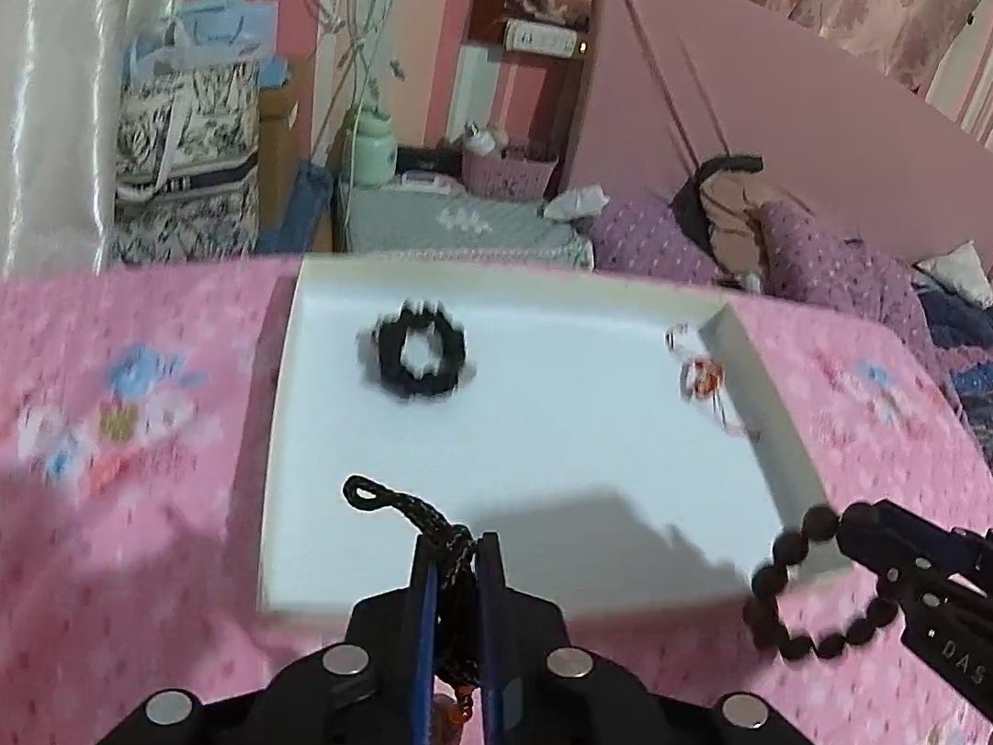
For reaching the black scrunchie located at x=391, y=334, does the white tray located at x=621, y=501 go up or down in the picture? up
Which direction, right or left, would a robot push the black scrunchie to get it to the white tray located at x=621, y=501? right
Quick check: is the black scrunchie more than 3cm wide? yes
